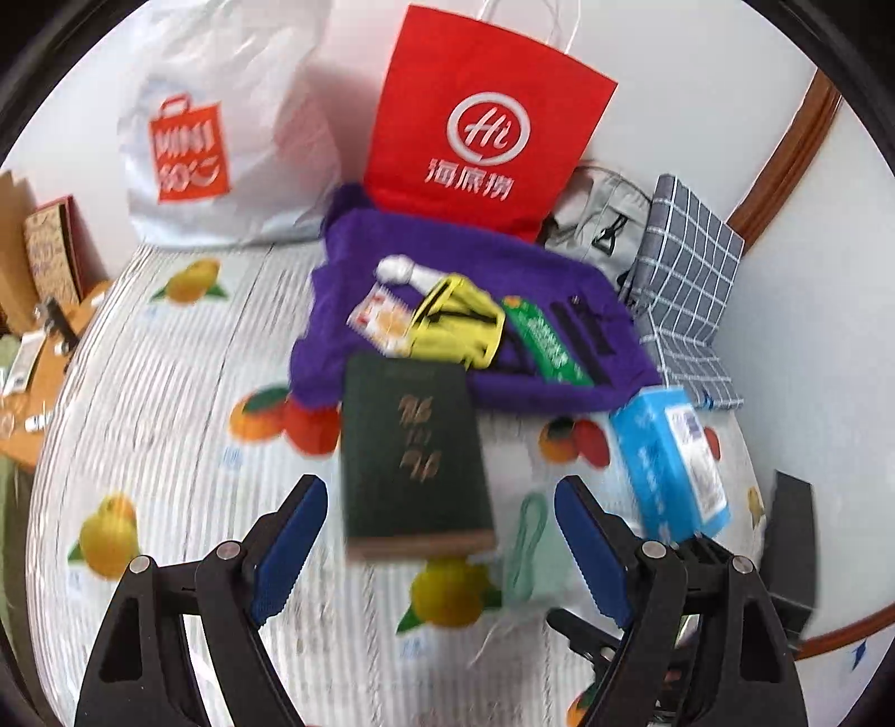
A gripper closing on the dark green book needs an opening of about 7.6cm.
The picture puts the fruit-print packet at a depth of 27.9cm.
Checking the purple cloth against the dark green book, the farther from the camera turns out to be the purple cloth.
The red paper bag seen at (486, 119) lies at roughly 26.6cm from the camera.
